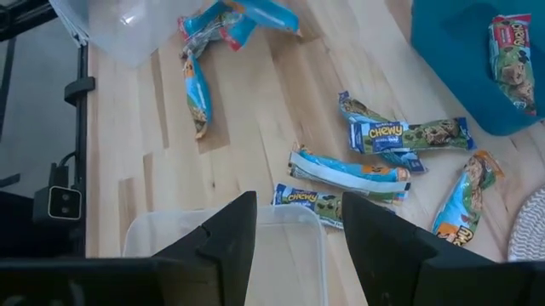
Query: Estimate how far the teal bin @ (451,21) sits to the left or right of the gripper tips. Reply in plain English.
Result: To be in line with the teal bin, the fingertips should slide 21.9 cm right.
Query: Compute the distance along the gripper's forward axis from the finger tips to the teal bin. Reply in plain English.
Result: The forward distance from the fingertips along the approach axis to the teal bin is 29.6 cm.
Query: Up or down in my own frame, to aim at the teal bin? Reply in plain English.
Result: To face the teal bin head-on, the arm should shift in its camera frame up.
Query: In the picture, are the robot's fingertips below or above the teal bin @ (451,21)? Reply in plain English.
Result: In the picture, the robot's fingertips are below the teal bin @ (451,21).
